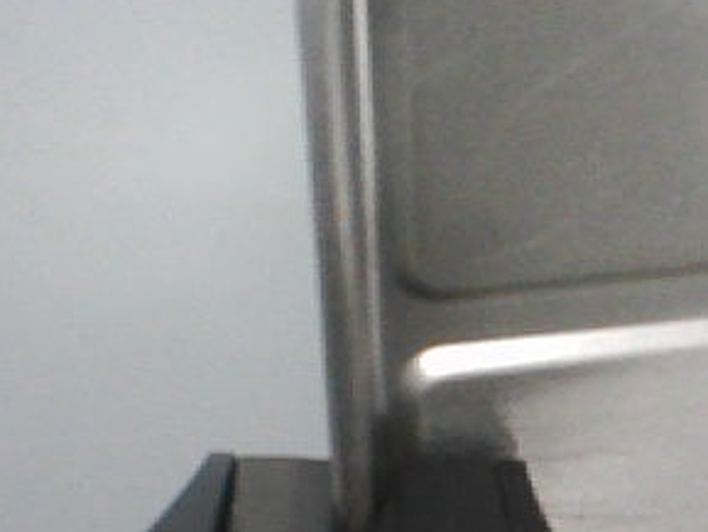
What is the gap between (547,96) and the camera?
12.1 centimetres

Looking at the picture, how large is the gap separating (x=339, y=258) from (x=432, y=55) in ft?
0.073

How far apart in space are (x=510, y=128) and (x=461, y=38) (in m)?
0.010

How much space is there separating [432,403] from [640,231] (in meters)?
0.028

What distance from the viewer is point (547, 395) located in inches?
4.99

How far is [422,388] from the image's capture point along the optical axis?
123 mm

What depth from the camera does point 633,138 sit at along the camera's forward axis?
4.88 inches

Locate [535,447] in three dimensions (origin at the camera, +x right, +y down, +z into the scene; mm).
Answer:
(19, 19, 129)

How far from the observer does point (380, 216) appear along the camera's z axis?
120 millimetres

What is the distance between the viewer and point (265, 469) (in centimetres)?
11.7

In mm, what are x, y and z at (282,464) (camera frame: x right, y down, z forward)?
(-7, 19, 118)

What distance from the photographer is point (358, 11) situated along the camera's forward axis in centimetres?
11.0

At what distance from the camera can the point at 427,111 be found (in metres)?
0.120

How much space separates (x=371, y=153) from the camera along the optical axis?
116 millimetres

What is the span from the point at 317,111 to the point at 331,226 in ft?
0.036

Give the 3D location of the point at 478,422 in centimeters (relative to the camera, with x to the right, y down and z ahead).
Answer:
(1.3, 1.6, 12.6)
